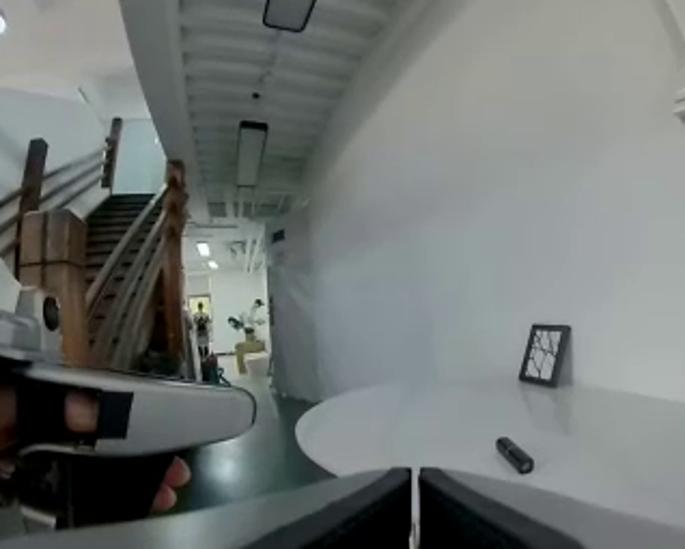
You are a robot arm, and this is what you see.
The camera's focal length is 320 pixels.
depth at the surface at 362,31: 1808 millimetres
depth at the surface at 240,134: 2426 millimetres
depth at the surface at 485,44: 904 millimetres
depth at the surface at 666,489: 192 millimetres
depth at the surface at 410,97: 1397 millimetres
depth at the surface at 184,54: 1940 millimetres
